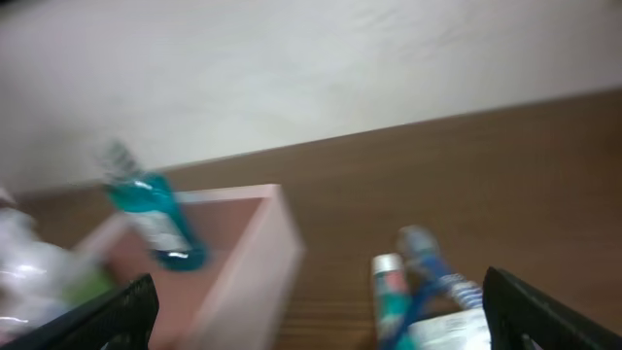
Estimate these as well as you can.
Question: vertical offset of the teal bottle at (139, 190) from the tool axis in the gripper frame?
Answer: Down 7.8 cm

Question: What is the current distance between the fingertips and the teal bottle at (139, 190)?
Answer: About 28.7 cm

